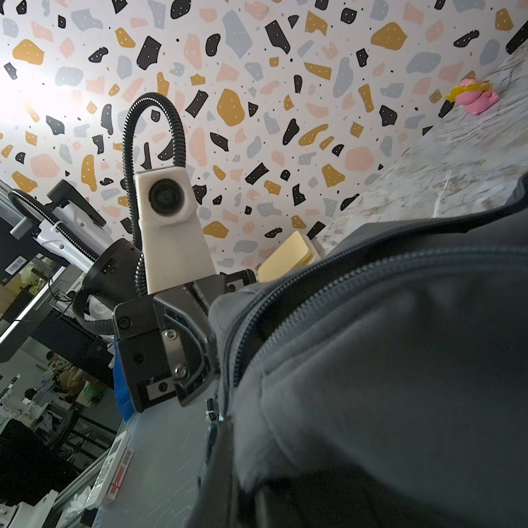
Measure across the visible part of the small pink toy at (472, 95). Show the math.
Real size ≈ 5.6 cm
Opposite edges: (461, 82), (484, 110)
Size in pixels = √((484 - 461)² + (110 - 82)²) = 36 px
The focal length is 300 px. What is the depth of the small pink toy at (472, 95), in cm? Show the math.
Distance = focal length × real size / size in pixels = 300 × 5.6 / 36 = 46.7 cm
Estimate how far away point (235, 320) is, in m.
0.115
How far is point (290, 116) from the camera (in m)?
0.621
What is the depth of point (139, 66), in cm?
59.7
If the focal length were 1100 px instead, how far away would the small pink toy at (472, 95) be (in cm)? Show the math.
Distance = focal length × real size / size in pixels = 1100 × 5.6 / 36 = 171.1 cm
